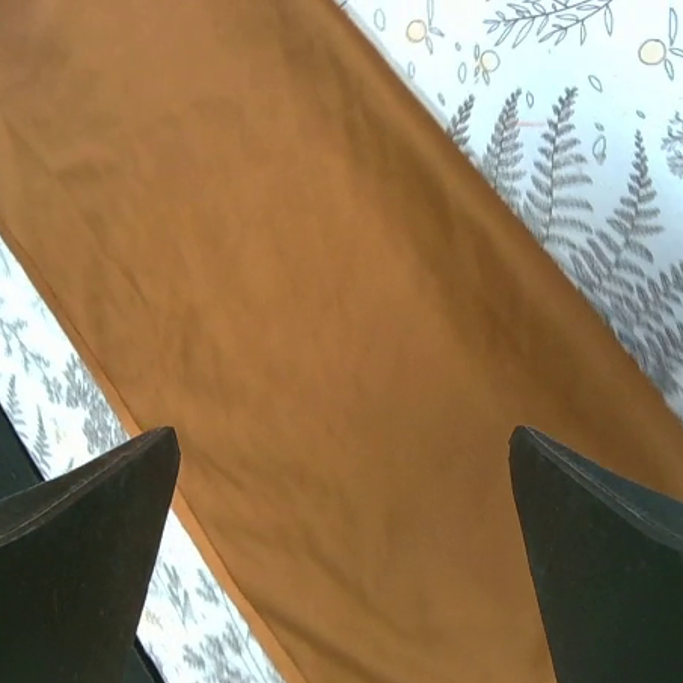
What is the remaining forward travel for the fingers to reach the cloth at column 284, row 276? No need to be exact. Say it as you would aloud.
one hundred twenty-nine millimetres

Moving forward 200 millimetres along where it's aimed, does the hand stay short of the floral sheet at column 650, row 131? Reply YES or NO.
NO

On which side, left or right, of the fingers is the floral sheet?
right

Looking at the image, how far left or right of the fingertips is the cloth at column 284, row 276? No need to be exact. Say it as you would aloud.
twenty-nine millimetres to the left

